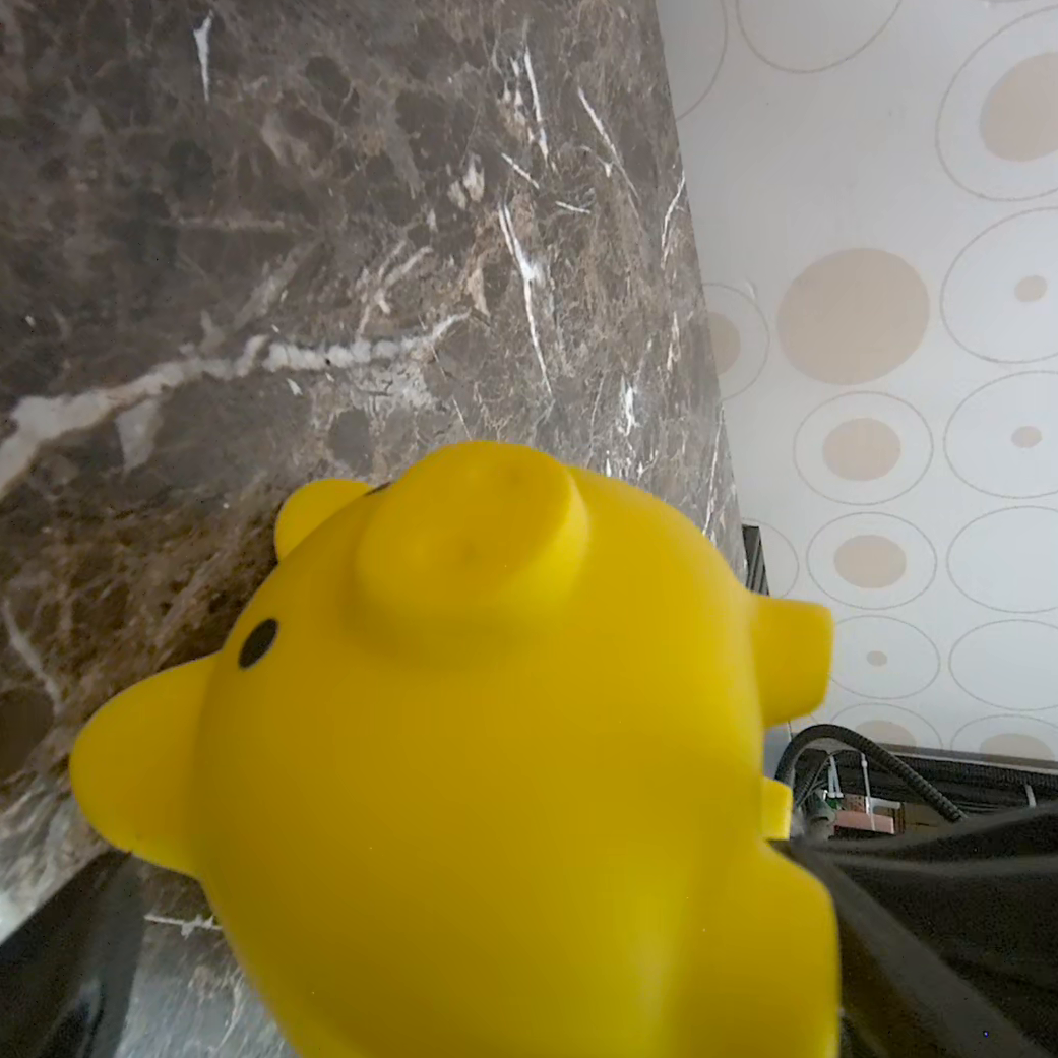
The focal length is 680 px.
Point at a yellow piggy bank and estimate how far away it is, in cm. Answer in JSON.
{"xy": [448, 783], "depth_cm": 7.8}
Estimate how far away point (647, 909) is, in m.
0.07
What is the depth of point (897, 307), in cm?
52.8
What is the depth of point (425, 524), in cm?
9.4
